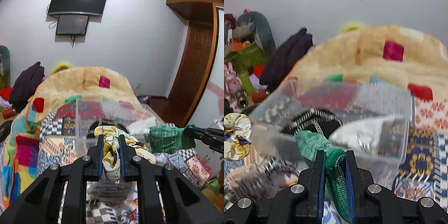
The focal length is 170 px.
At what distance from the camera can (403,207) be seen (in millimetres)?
68

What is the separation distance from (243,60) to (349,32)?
120.6cm

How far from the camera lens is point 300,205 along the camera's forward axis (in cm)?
7.1

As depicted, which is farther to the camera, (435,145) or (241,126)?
(435,145)

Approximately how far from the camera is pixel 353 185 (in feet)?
0.271

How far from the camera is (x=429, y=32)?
1.215 meters

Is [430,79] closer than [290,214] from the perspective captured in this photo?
No

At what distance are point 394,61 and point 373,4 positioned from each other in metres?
0.941

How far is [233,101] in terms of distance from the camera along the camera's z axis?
996 millimetres

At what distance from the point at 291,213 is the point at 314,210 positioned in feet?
0.038

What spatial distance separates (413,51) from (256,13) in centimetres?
167.6

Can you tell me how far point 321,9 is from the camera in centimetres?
139.2

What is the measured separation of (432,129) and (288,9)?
1.701 m

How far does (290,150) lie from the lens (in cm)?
25.0

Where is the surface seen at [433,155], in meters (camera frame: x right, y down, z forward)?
(0.168, 0.074, 0.251)

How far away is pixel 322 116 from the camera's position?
0.325m

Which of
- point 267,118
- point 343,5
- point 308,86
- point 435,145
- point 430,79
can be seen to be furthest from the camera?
point 343,5

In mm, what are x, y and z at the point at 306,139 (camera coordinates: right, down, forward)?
(-27, 25, 154)

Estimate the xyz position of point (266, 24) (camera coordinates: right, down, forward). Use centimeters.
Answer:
(-74.4, -94.7, 155.4)

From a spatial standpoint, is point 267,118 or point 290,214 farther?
point 267,118

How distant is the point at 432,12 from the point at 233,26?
2.089 metres

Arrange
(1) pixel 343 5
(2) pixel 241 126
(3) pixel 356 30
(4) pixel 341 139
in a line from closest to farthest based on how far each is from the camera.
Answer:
(2) pixel 241 126 → (4) pixel 341 139 → (3) pixel 356 30 → (1) pixel 343 5

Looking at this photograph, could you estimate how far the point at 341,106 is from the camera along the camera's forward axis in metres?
0.411
